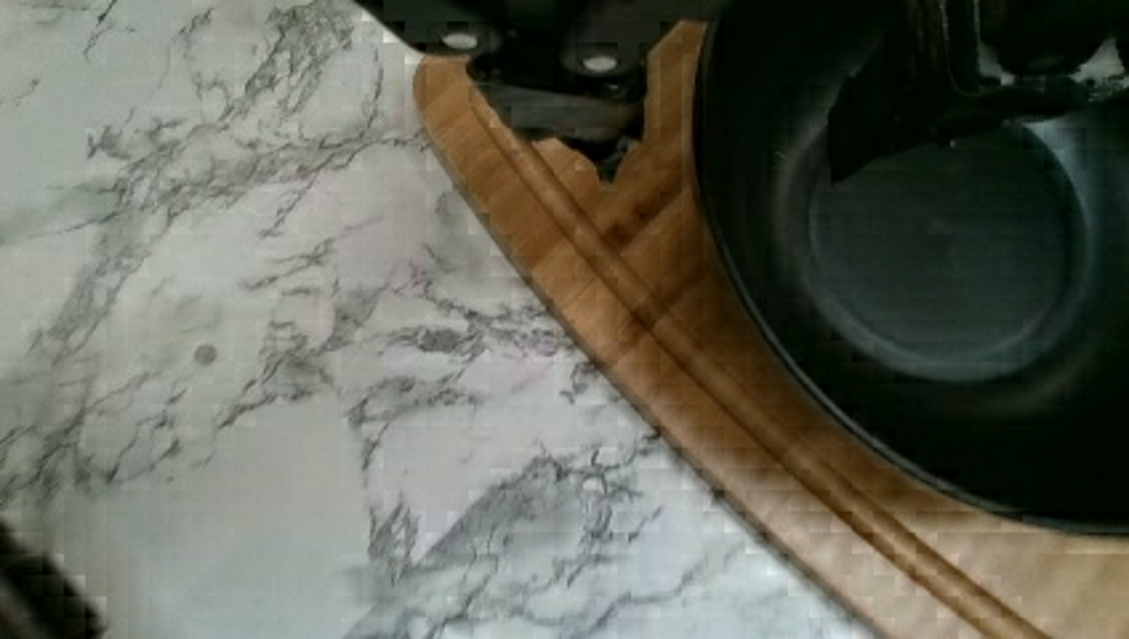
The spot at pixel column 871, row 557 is 1.6 cm above the countertop.
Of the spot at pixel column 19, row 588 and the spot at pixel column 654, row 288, the spot at pixel column 654, row 288 is lower.
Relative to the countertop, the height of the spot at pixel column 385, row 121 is 0.0 cm.
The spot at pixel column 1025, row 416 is 2.6 cm above the countertop.
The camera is 24.8 cm above the countertop.
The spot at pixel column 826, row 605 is 0.0 cm above the countertop.
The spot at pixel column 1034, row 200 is 1.7 cm above the countertop.
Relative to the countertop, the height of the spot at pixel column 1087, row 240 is 1.7 cm.
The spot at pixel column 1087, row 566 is 1.5 cm above the countertop.
